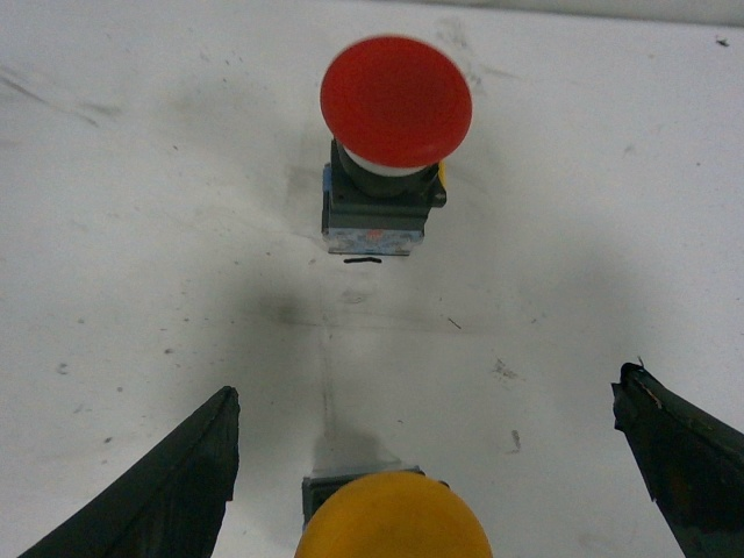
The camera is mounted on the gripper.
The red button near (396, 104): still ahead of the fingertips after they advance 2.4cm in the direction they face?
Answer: Yes.
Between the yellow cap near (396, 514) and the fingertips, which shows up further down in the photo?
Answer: The yellow cap near (396, 514) is further down in the photo.
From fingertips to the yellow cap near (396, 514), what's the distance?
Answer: My estimate: 2.5cm.
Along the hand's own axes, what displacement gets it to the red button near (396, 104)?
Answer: It's 0.2cm to the left, 5.1cm up and 4.6cm forward.
